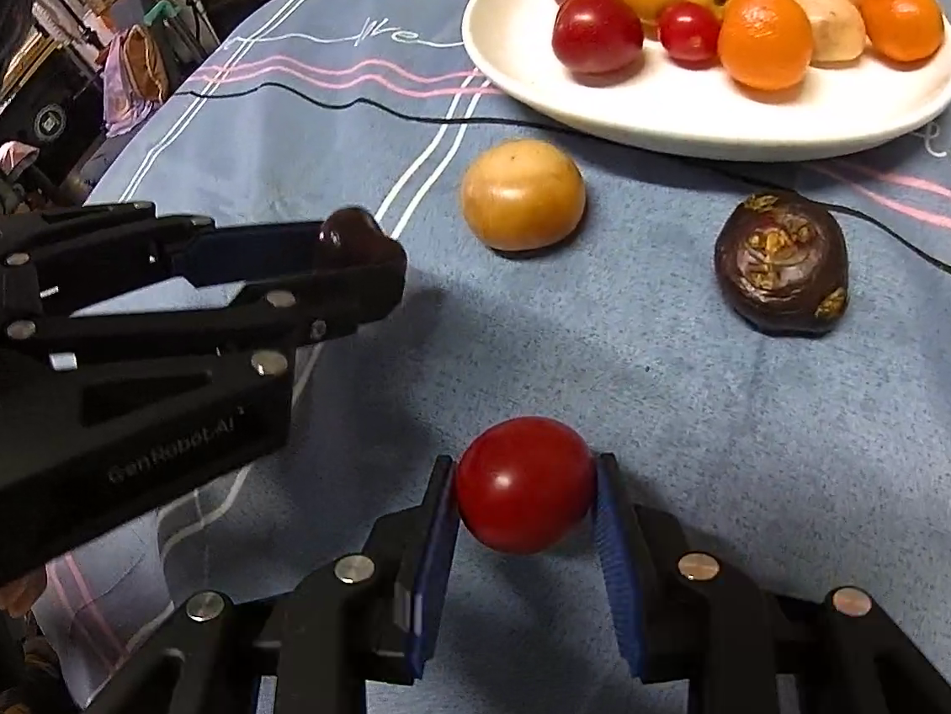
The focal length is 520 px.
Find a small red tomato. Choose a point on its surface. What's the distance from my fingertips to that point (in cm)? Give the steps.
Where the fingertips would meet: pixel (533, 481), depth: about 12.9 cm
Small red tomato: pixel (528, 475), depth: about 10.2 cm
Forward = object depth - fingertip depth = 10.2 - 12.9 = -2.7 cm
Right of the fingertips: about -0.1 cm
Down from the fingertips: about -0.9 cm
Total distance = sqrt(forward^2 + right^2 + down^2) = sqrt((-2.7)^2 + (-0.1)^2 + (-0.9)^2) = 2.8 cm
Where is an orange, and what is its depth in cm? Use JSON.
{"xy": [767, 42], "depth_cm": 16.2}
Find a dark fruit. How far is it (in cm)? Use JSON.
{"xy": [598, 34], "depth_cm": 18.9}
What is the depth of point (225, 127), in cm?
31.1
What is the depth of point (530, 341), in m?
0.17
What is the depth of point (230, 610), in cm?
6.3
